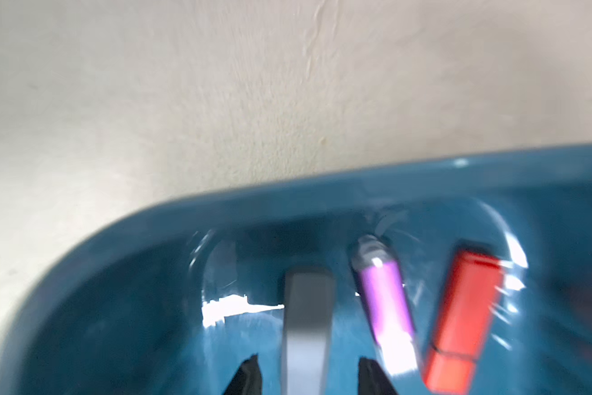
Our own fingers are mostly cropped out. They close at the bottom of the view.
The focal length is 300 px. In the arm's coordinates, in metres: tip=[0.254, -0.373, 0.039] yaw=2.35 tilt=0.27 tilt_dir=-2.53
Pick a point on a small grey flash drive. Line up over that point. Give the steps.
Small grey flash drive: at (309, 289)
Spot straight below the gripper: (315, 349)
Error right in the picture ≈ -0.003 m
Error up in the picture ≈ 0.020 m
Picture right, in the arm's axes = (cos(yaw), sin(yaw)) = (cos(2.35), sin(2.35)) = (-0.703, 0.711)
Picture up, in the arm's axes = (-sin(yaw), cos(yaw)) = (-0.711, -0.703)
Move = error right * picture right + error up * picture up = -0.003 * (-0.703, 0.711) + 0.020 * (-0.711, -0.703) = (-0.012, -0.016) m
Target = tip + move = (0.254, -0.373) + (-0.012, -0.016) = (0.242, -0.389) m
Length of the move = sqrt((-0.012)^2 + (-0.016)^2) = 0.02000 m
Lined up already (within 0.02 m)? 0.02000 >= 0.02, so no
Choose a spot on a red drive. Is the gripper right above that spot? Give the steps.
Red drive: at (465, 320)
Spot straight below the gripper: (315, 349)
Error right in the picture ≈ 0.055 m
Error up in the picture ≈ 0.006 m
Picture right, in the arm's axes = (cos(yaw), sin(yaw)) = (cos(2.35), sin(2.35)) = (-0.703, 0.711)
Picture up, in the arm's axes = (-sin(yaw), cos(yaw)) = (-0.711, -0.703)
Move = error right * picture right + error up * picture up = 0.055 * (-0.703, 0.711) + 0.006 * (-0.711, -0.703) = (-0.043, 0.035) m
Target = tip + move = (0.254, -0.373) + (-0.043, 0.035) = (0.211, -0.338) m
Length of the move = sqrt((-0.043)^2 + 0.035^2) = 0.055 m
Lined up (within 0.02 m)? 0.055 >= 0.02, so no
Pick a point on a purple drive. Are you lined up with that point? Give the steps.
Purple drive: at (375, 262)
Spot straight below the gripper: (315, 349)
Error right in the picture ≈ 0.020 m
Error up in the picture ≈ 0.028 m
Picture right, in the arm's axes = (cos(yaw), sin(yaw)) = (cos(2.35), sin(2.35)) = (-0.703, 0.711)
Picture up, in the arm's axes = (-sin(yaw), cos(yaw)) = (-0.711, -0.703)
Move = error right * picture right + error up * picture up = 0.020 * (-0.703, 0.711) + 0.028 * (-0.711, -0.703) = (-0.034, -0.005) m
Target = tip + move = (0.254, -0.373) + (-0.034, -0.005) = (0.220, -0.378) m
Length of the move = sqrt((-0.034)^2 + (-0.005)^2) = 0.034 m
Lined up (within 0.02 m)? 0.034 >= 0.02, so no
